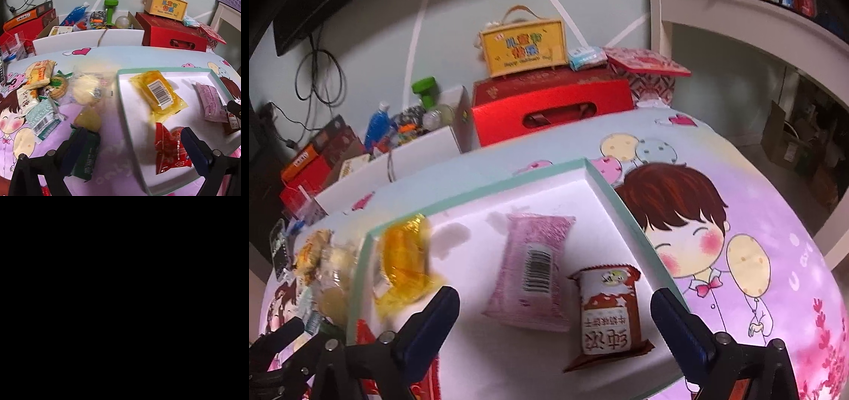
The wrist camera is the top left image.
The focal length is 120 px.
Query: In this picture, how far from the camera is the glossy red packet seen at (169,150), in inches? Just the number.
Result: 5.1
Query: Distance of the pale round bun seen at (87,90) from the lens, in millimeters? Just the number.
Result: 192
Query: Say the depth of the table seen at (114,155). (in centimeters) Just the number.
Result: 16.6
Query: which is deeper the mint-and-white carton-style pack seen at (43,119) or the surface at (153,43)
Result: surface at (153,43)
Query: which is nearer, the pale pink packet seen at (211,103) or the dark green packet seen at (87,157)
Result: dark green packet
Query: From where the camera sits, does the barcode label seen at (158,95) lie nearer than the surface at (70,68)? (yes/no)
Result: Yes
